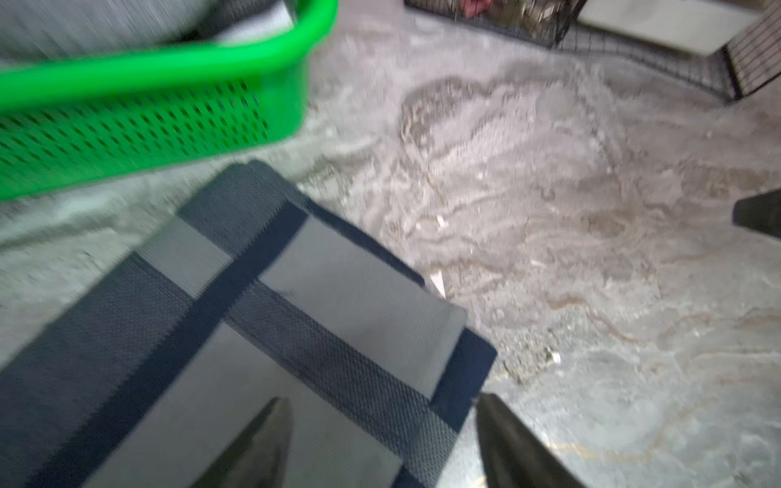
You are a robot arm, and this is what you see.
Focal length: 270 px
The side offset from the fingertips to the cloth at pixel (337,286) works out to 0.033 m to the left.
In the gripper's forward direction, the gap from the tips to the cloth at pixel (337,286) measures 0.098 m.
